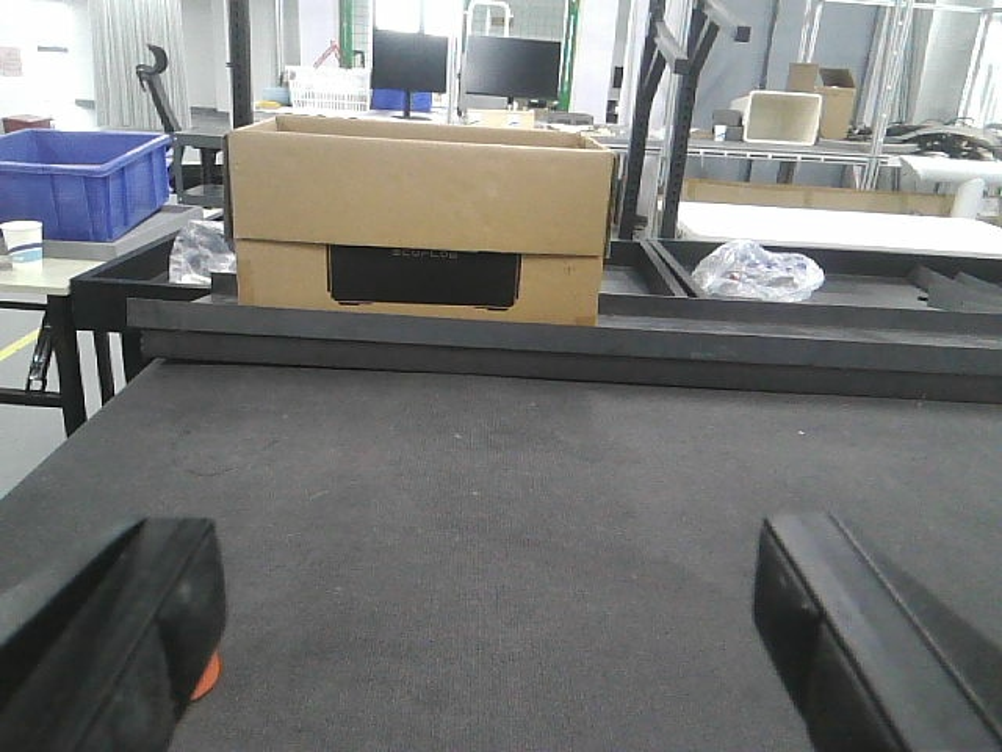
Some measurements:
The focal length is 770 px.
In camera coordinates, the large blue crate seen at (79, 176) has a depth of 1.51m.
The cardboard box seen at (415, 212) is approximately 0.46m in width.
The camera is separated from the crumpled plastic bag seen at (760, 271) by 1.77m.
